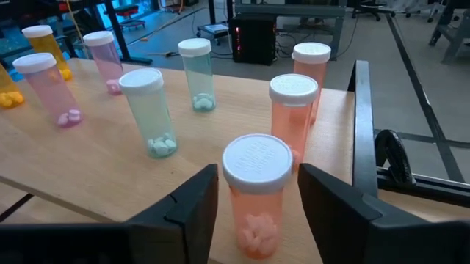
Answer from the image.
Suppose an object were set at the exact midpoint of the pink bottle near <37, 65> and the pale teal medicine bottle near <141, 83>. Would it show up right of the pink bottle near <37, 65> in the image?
yes

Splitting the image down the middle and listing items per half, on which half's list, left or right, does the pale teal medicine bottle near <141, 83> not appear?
right

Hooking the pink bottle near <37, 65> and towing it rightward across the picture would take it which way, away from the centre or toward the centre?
toward the centre

